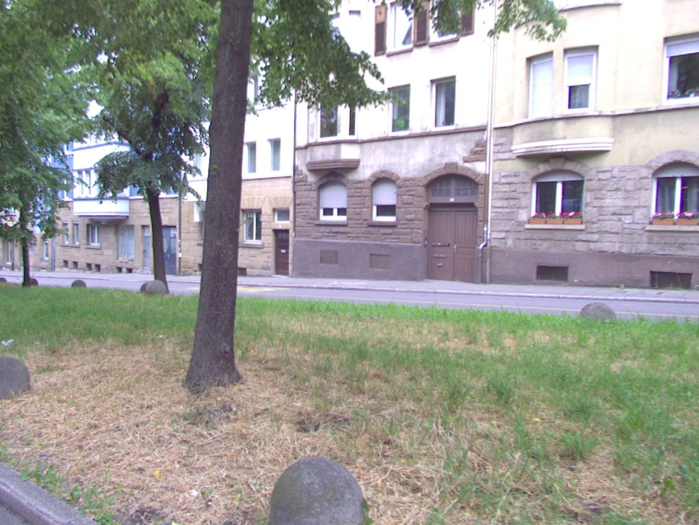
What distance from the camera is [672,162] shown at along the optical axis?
15780 mm

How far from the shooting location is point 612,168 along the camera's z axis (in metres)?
16.4

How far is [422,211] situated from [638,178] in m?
6.85

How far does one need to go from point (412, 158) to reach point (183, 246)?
14641 millimetres

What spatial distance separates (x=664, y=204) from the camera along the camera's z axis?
16.4 m

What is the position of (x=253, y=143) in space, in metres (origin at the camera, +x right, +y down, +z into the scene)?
(-4.68, -5.60, 25.58)

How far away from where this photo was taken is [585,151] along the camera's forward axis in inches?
665

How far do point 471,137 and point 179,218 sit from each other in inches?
670

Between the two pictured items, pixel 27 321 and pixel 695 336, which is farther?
pixel 27 321

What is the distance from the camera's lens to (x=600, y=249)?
1669 centimetres

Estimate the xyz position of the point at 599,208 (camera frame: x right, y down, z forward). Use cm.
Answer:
(736, -156, 1670)

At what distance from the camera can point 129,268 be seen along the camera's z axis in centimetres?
3223

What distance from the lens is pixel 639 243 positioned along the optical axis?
1617cm

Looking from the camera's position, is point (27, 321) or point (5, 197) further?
point (5, 197)

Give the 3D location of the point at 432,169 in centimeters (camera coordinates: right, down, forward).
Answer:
(298, -328, 1986)

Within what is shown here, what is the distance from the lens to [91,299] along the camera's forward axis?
1260cm

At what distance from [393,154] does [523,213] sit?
5.43m

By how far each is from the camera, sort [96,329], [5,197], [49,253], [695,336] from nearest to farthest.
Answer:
[695,336], [96,329], [5,197], [49,253]

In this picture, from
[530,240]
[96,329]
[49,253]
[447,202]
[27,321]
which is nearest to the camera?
[96,329]

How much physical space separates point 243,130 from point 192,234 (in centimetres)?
2503

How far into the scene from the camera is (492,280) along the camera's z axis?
1857 centimetres

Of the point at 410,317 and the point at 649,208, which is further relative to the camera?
the point at 649,208

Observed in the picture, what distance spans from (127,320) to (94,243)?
101 feet
